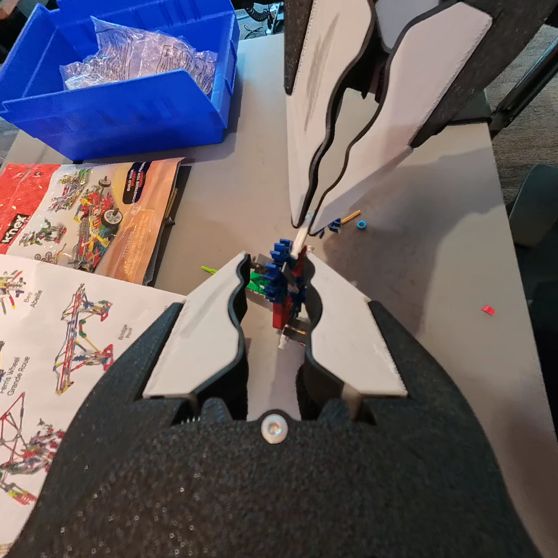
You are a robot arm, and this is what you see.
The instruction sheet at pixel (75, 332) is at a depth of 13.6 centimeters.
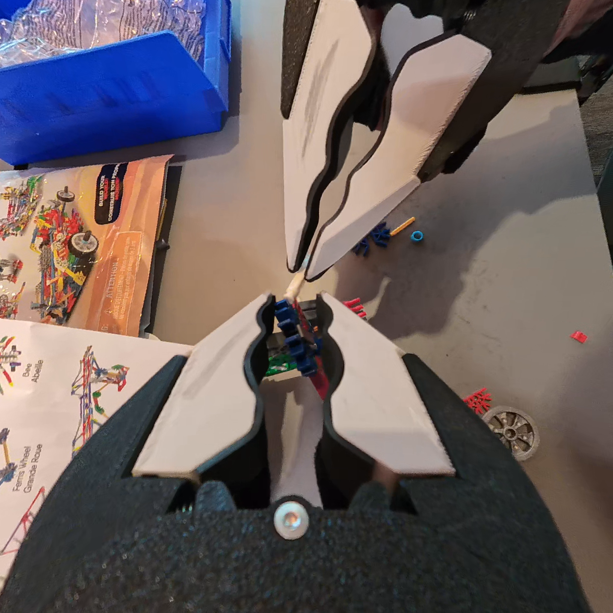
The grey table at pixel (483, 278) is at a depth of 25.9 centimeters.
